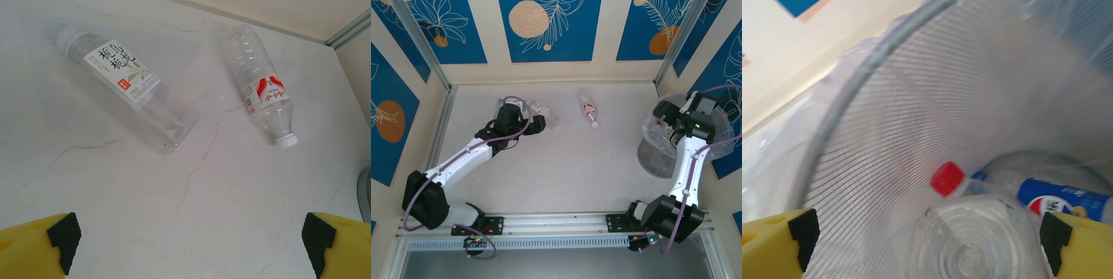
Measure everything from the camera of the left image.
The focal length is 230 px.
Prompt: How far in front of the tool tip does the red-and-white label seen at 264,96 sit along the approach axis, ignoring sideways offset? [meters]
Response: Approximately 0.292 m

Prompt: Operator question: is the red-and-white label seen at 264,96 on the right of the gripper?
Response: Yes

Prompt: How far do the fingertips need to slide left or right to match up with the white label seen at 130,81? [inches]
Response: 2.7 in to the left

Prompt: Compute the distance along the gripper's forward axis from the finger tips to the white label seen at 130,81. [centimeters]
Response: Approximately 20.3 cm

